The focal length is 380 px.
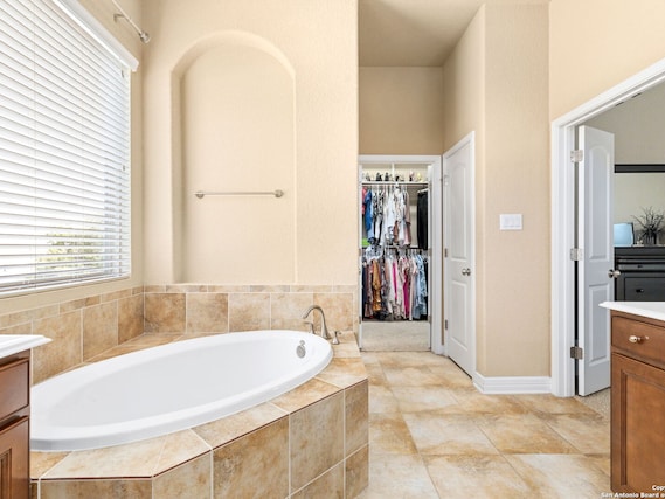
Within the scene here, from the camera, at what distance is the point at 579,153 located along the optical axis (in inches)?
98.7

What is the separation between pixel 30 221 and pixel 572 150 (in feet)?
9.82

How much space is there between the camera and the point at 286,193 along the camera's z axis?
251 centimetres

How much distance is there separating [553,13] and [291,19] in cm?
173

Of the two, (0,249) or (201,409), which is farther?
(0,249)

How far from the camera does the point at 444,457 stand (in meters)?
1.83

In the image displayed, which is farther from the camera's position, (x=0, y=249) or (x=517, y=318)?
(x=517, y=318)

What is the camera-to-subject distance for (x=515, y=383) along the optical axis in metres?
2.64

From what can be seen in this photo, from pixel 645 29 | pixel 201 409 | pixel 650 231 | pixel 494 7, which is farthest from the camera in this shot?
pixel 650 231

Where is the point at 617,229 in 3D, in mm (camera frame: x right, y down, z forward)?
(2415, -168, 3285)

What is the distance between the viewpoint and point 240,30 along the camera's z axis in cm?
240

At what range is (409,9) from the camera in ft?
8.86

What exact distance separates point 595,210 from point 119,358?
9.61ft

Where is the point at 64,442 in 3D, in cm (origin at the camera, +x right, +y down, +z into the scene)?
(-72, 52, 102)

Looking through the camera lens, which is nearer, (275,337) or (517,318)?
(275,337)

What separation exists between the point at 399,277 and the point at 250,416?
11.8 feet

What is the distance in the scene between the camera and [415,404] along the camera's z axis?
2429mm

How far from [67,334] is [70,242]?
0.42 meters

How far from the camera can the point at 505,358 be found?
265cm

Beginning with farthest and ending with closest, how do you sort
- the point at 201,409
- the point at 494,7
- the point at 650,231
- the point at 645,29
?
1. the point at 650,231
2. the point at 494,7
3. the point at 645,29
4. the point at 201,409

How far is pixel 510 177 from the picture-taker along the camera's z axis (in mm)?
2625

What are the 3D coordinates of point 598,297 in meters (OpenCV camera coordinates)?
(1.79, 0.32, 2.61)

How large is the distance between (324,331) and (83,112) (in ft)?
5.42
